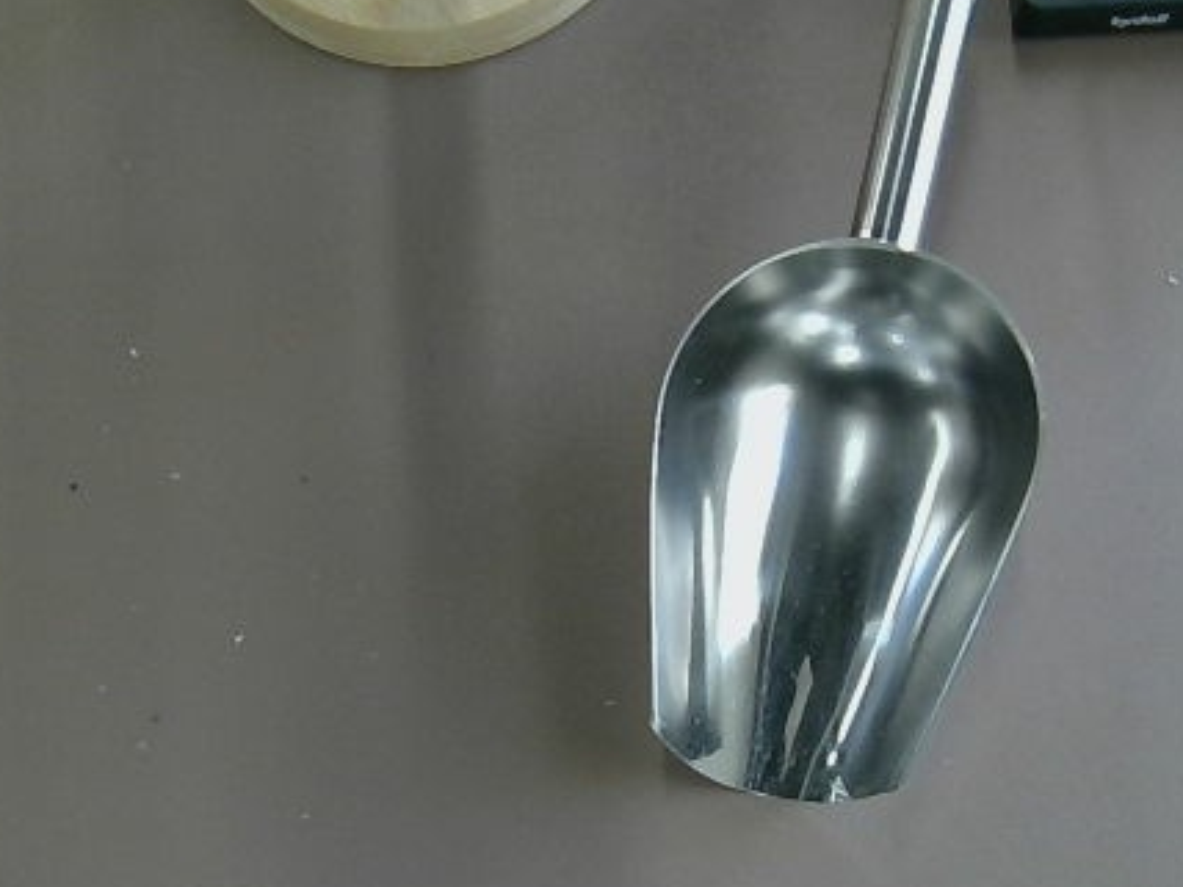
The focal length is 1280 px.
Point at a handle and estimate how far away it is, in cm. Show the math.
Position in the image: (907, 114)
Endpoints: (885, 88), (950, 104)
Span in the image = √((950 − 885)² + (104 − 88)²) = 67 px
Actual span ≈ 1.6 cm
Distance = focal length × actual span ÷ span in the image = 1280 × 1.6 ÷ 67 = 30.6 cm
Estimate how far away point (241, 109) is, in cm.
38.4
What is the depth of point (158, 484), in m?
0.377
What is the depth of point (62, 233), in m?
0.385
